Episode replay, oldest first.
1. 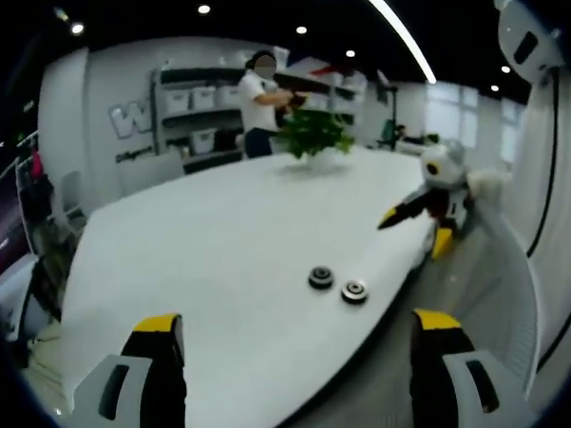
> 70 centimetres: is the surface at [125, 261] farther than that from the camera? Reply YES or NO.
NO.
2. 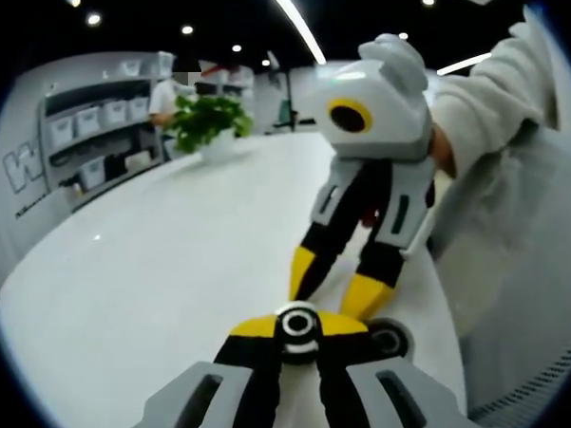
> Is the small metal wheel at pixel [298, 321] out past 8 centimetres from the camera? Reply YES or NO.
YES.
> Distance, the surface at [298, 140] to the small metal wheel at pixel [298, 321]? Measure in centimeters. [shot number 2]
115.7 centimetres.
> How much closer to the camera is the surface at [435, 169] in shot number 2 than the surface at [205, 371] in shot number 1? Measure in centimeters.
8.4 centimetres.
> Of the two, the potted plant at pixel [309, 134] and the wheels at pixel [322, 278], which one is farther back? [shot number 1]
The potted plant.
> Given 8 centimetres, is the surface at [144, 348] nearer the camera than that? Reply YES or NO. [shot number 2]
NO.
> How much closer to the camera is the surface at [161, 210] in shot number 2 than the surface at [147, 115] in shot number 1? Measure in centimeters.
147.6 centimetres.
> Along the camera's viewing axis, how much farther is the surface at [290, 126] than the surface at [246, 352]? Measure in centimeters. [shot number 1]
70.7 centimetres.
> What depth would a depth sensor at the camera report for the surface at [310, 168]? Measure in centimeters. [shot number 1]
102.4 centimetres.
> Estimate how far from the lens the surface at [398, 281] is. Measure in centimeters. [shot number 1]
31.3 centimetres.
